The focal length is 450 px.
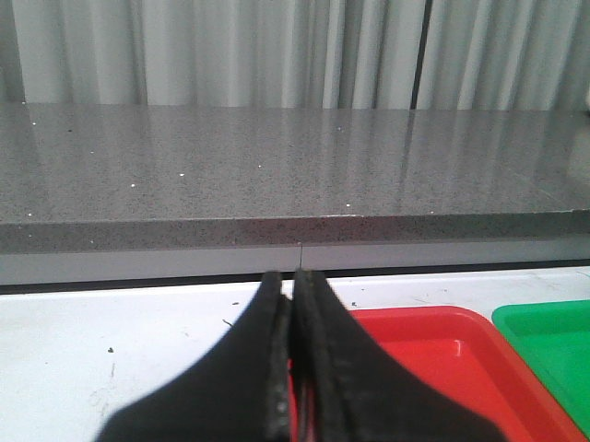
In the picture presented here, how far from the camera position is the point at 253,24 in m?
1.122

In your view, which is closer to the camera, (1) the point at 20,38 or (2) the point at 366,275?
(2) the point at 366,275

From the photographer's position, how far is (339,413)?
0.066 m

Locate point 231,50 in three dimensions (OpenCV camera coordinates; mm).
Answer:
(-157, -369, 1111)

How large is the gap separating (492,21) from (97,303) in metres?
1.154

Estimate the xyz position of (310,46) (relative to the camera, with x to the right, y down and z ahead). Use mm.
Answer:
(37, -397, 1167)

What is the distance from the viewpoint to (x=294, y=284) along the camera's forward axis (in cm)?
11.8

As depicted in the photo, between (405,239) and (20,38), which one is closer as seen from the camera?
(405,239)

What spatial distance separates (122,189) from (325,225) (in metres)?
0.288

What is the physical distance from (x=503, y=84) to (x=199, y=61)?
82.6cm

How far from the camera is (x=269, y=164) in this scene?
759 mm

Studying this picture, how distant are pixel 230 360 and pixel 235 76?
112.7cm

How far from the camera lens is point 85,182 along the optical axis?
0.646m

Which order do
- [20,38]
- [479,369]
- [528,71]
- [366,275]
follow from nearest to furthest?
[479,369] → [366,275] → [20,38] → [528,71]

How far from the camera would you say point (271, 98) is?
1197mm

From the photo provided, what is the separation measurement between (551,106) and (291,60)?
0.764 metres

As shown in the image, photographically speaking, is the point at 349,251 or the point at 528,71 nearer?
the point at 349,251

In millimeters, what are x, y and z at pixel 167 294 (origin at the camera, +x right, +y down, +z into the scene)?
(-162, 118, 571)

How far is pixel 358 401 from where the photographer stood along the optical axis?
0.214 feet

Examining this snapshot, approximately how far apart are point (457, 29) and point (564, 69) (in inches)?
13.52

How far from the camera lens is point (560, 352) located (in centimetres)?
49.5

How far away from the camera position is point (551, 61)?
1.261 meters

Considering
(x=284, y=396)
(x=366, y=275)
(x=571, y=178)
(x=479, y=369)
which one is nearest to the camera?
(x=284, y=396)
